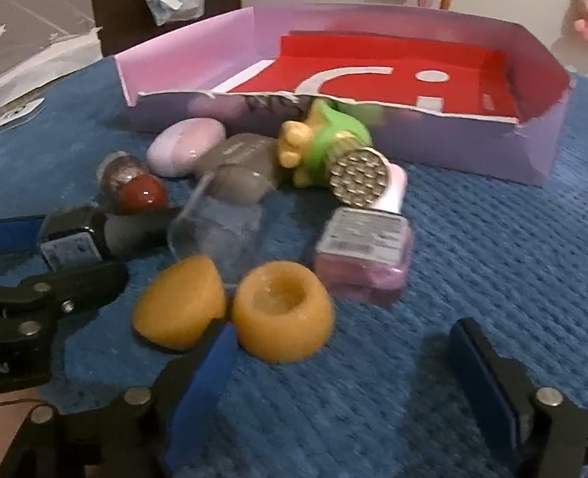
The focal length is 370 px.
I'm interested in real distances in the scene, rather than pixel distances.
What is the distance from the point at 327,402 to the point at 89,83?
1.902ft

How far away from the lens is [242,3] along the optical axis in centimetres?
136.6

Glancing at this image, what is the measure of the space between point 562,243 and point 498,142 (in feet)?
0.210

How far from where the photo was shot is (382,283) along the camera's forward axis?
0.427 ft

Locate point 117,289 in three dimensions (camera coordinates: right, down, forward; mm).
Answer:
(-80, 23, 150)

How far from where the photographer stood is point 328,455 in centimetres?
9.5

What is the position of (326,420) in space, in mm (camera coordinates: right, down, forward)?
(9, 57, 104)

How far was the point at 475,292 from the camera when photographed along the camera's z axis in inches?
5.20

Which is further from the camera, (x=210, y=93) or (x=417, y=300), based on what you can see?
(x=210, y=93)

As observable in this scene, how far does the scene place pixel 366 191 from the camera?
151 mm

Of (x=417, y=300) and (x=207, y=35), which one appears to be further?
(x=207, y=35)

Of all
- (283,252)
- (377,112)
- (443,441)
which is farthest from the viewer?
(377,112)

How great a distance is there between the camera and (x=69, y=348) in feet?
0.430

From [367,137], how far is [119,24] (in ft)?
3.349

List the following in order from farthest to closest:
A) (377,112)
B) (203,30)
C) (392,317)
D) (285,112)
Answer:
(203,30), (285,112), (377,112), (392,317)

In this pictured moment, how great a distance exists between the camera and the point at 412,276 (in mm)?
143

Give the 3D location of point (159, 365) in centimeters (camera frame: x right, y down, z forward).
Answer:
(-5.1, 4.6, 12.4)

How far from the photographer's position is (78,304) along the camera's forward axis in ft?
0.408

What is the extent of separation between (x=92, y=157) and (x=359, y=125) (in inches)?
8.50

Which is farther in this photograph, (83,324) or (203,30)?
(203,30)

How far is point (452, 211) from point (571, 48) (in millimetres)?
1421

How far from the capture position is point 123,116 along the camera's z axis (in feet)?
1.060
